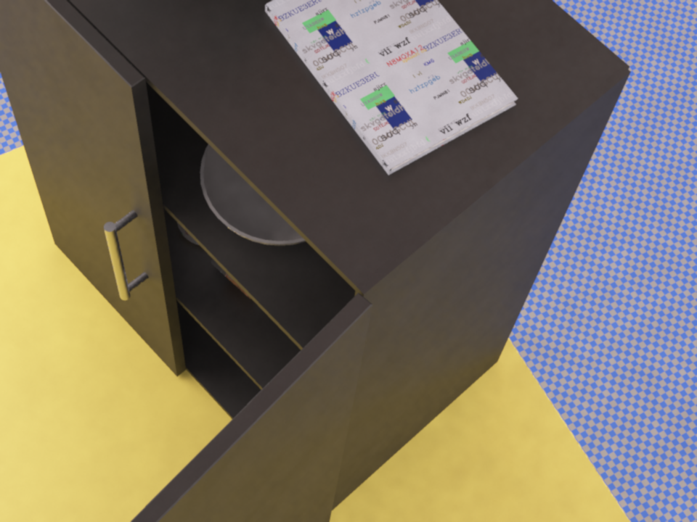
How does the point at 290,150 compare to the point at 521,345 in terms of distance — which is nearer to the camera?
the point at 290,150

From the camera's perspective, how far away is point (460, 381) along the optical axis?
1.550 m

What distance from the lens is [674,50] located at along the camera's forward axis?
106.59 inches

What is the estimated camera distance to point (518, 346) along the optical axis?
94.34 inches

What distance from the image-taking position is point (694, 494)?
90.36 inches

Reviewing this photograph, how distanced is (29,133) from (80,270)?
0.978 ft

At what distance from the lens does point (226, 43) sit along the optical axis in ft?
3.427

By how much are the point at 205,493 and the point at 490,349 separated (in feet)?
2.188

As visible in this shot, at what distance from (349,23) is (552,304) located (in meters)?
1.465

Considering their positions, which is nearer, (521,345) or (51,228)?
(51,228)

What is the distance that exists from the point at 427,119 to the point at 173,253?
50.2 cm

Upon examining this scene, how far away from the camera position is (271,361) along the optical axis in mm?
1388

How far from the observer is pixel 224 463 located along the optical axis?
0.917 m

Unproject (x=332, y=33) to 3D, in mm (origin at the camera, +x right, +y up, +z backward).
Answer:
(-13, 183, -1044)

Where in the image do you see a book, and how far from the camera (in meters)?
(394, 71), 1.032 meters

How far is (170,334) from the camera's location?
58.38 inches

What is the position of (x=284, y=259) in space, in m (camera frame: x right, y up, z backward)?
(-0.059, 0.001, -1.203)
